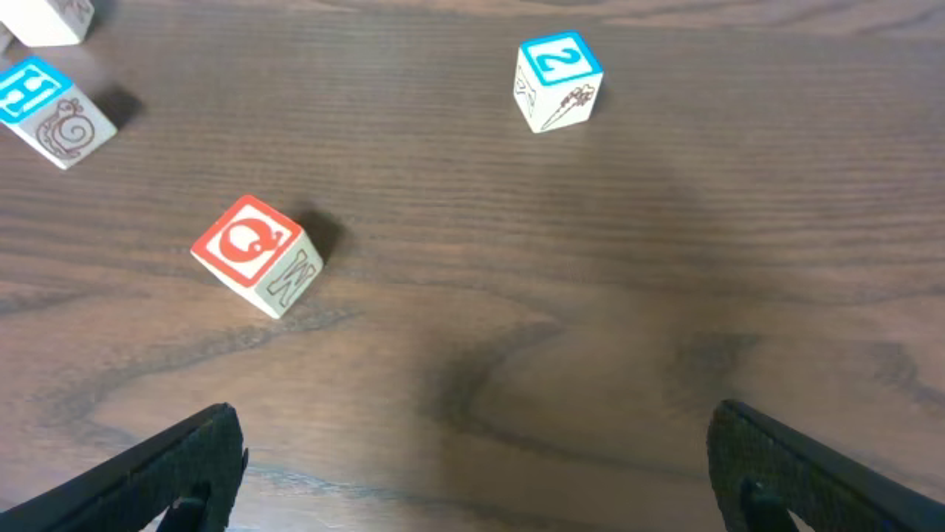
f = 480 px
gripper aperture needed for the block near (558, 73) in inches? About 1.6 inches.
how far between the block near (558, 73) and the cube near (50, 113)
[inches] Around 8.7 inches.
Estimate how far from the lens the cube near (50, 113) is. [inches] Approximately 8.0 inches.
